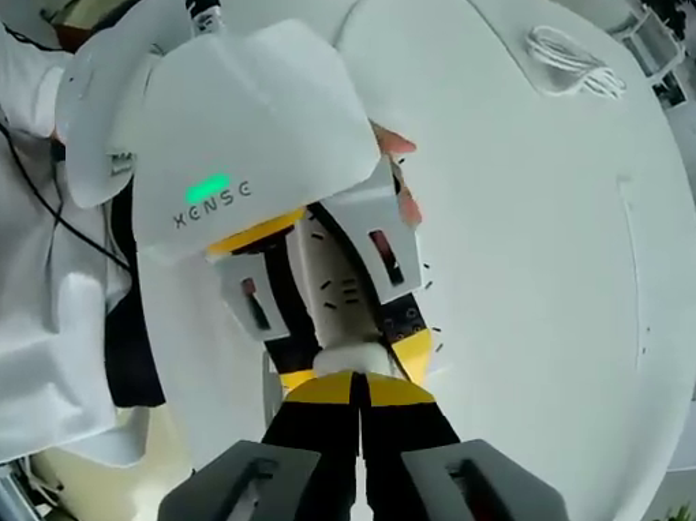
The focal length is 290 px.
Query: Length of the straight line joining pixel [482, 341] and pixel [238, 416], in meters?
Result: About 0.211 m.
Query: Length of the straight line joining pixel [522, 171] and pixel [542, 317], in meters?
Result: About 0.147 m.
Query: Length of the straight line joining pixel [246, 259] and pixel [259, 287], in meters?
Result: About 0.014 m.
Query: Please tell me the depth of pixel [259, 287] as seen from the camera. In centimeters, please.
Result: About 13.1 cm.
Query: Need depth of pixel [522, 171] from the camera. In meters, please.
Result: About 0.241 m.
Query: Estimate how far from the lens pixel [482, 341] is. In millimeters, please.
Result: About 221 mm.
